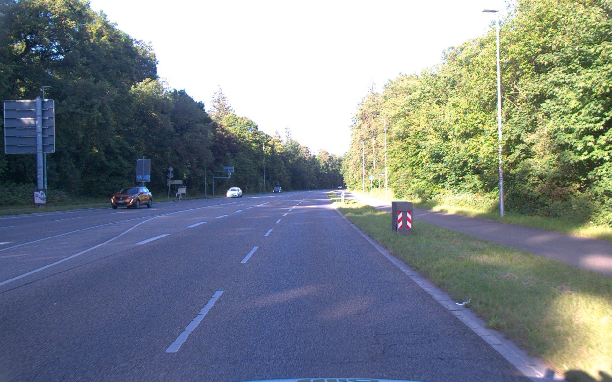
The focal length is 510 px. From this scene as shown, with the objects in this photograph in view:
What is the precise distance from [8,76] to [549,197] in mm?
34033

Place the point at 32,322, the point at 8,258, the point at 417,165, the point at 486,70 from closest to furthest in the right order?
the point at 32,322, the point at 8,258, the point at 486,70, the point at 417,165

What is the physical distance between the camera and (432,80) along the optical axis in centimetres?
5088

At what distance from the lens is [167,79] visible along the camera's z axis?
6337 centimetres

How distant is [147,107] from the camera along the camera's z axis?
58.7 metres

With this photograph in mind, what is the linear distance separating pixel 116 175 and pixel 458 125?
4076 cm

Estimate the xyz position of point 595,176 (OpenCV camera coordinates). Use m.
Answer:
(8.71, -0.34, 15.78)

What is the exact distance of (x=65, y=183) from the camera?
4462 cm

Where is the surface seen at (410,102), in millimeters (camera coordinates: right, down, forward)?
(10183, -8348, 52783)

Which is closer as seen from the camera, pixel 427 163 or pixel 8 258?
pixel 8 258

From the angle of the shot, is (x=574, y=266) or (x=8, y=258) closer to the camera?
(x=574, y=266)

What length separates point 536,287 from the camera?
7.59 metres

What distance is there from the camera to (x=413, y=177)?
43.7m

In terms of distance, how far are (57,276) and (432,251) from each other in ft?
25.6

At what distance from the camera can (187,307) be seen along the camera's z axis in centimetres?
669

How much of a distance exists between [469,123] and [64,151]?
106 feet

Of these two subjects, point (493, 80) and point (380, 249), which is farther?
point (493, 80)

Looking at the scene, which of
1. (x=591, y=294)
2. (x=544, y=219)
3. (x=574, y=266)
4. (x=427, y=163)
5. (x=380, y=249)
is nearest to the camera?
(x=591, y=294)

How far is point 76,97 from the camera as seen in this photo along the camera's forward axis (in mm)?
40938

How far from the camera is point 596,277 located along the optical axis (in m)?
8.38

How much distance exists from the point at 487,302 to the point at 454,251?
5543 millimetres

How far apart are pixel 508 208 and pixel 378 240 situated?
1115cm

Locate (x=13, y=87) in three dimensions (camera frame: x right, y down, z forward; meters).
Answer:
(-20.85, -6.72, 36.10)
